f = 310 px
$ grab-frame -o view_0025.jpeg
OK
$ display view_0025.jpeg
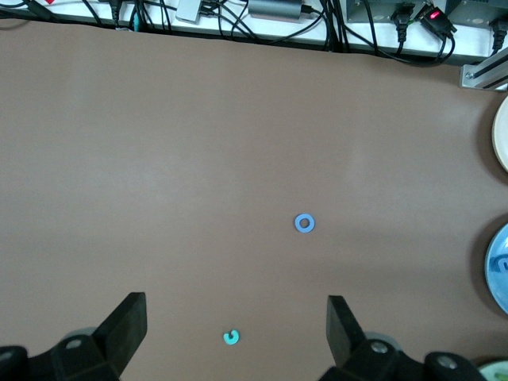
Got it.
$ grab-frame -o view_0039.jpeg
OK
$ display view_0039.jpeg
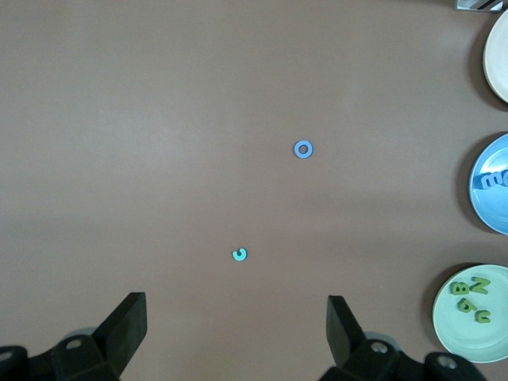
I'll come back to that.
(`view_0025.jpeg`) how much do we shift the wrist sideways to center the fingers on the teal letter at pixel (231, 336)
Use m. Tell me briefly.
Roughly 0.034 meters left for the teal letter at pixel (231, 336).

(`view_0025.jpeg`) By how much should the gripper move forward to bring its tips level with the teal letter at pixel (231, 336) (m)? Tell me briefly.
0.352 meters forward.

